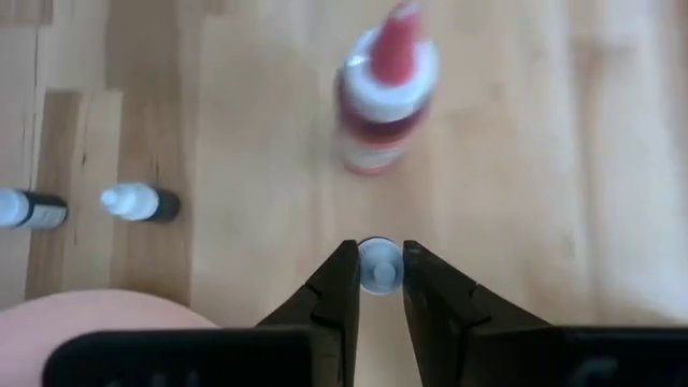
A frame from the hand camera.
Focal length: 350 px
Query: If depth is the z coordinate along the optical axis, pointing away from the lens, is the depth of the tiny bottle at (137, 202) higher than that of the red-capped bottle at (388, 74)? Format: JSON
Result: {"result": "yes"}
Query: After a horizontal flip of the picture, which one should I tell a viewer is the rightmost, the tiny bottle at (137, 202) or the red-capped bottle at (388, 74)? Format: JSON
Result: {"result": "the tiny bottle"}
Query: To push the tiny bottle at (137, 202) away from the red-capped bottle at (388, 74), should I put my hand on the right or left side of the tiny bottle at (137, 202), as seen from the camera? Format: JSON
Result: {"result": "right"}
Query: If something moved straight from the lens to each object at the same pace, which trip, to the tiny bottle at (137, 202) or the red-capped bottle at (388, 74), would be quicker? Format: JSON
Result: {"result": "the red-capped bottle"}
